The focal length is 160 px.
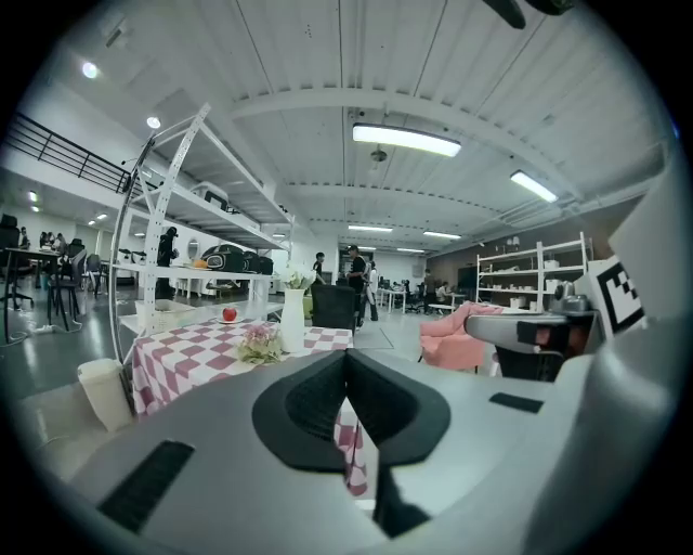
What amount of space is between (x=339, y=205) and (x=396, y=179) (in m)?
1.69

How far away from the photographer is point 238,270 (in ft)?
4.50

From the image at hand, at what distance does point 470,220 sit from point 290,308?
524.2cm

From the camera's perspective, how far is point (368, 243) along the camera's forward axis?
220.39 inches

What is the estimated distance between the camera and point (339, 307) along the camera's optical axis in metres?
1.76

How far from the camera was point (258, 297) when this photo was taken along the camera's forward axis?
2383 millimetres

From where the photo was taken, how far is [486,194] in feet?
8.32

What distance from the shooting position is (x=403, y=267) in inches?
227.01

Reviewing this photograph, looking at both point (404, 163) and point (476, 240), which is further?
point (476, 240)

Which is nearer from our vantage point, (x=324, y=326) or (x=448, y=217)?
(x=324, y=326)

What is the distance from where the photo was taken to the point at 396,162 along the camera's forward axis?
2.21 meters

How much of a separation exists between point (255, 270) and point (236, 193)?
86.7 centimetres

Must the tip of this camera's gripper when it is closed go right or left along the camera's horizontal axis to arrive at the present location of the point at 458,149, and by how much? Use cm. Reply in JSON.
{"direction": "right", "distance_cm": 125.0}

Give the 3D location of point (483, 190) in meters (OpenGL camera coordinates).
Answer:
(2.756, 1.620, -2.442)

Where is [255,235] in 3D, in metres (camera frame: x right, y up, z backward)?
(-0.936, 0.382, -1.575)

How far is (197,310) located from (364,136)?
2382mm

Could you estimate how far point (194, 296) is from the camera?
3.29 meters

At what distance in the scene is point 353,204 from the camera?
12.761ft

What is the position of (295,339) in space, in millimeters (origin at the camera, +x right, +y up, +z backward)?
(-180, -250, -562)

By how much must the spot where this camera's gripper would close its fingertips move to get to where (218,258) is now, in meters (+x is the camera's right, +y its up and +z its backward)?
(-1.069, 0.167, -1.068)

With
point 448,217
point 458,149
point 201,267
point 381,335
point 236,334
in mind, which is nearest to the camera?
point 236,334

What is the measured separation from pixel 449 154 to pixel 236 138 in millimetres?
2526

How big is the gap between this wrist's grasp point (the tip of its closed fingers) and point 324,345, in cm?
60.5

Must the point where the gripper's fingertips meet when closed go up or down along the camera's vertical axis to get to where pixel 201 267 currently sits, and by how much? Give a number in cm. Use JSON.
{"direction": "up", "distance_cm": 8.4}

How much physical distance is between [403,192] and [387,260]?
2.99m

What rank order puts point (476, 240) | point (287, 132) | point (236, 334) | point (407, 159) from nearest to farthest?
point (236, 334) → point (287, 132) → point (407, 159) → point (476, 240)
